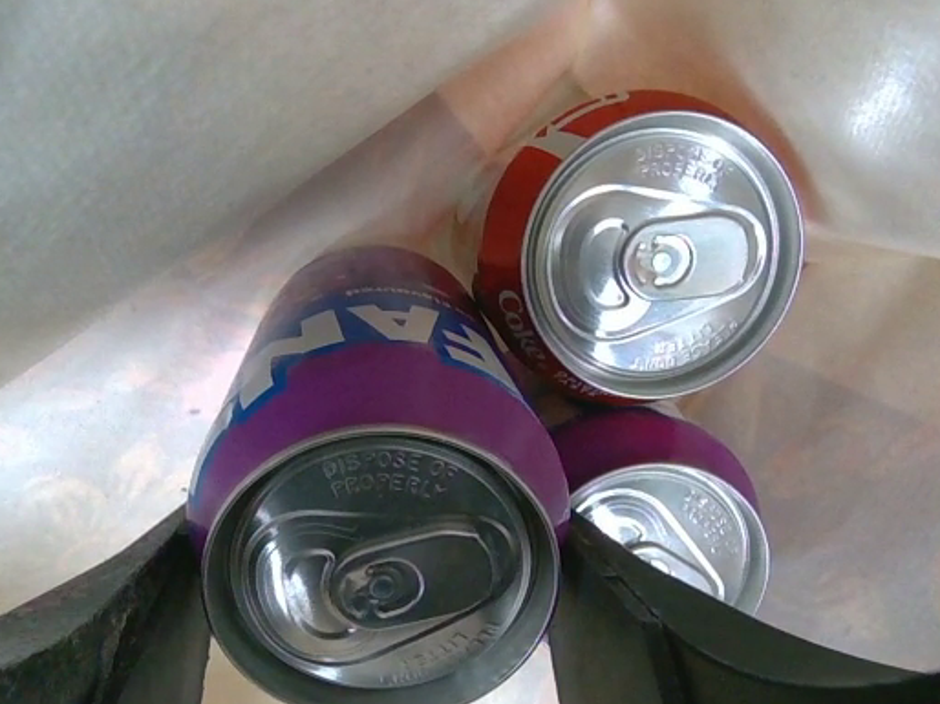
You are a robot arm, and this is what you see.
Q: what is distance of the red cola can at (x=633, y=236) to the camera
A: approximately 0.132 m
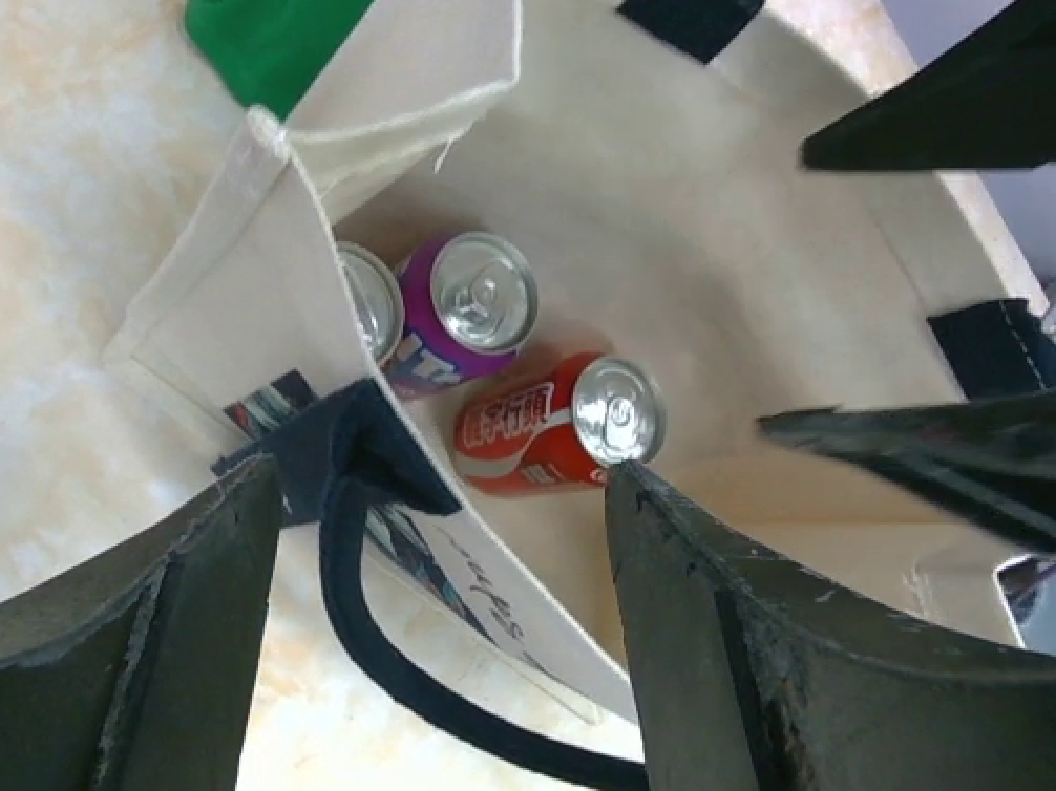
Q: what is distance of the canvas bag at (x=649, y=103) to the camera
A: approximately 0.296 m
